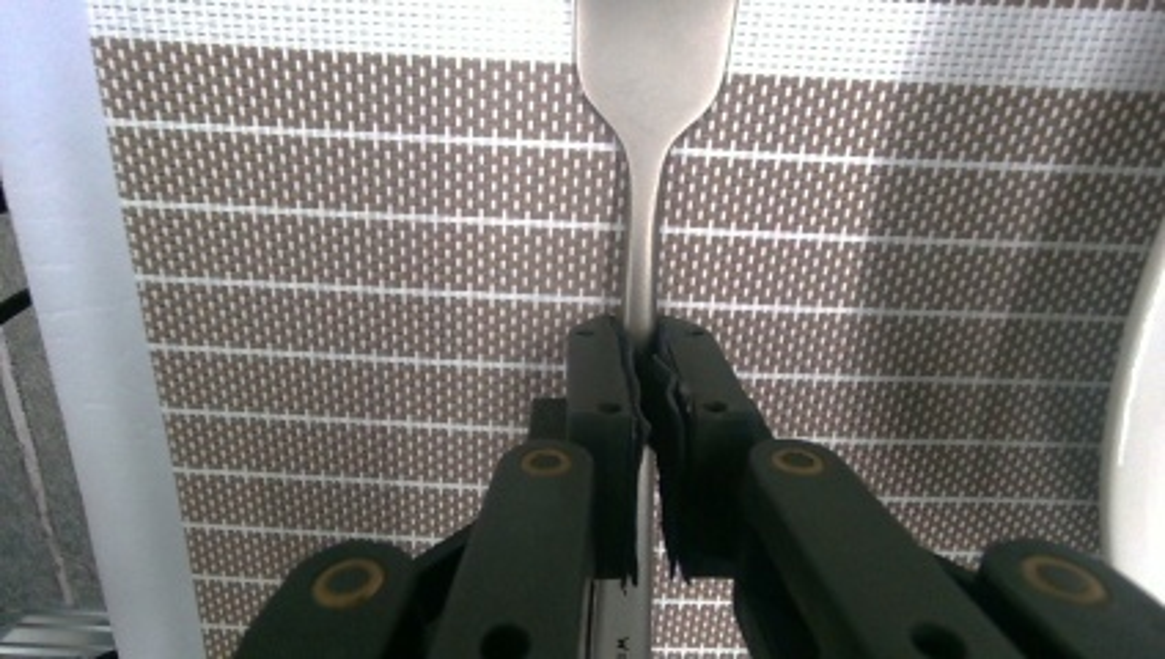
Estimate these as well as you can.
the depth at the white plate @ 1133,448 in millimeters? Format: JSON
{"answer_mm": 77}

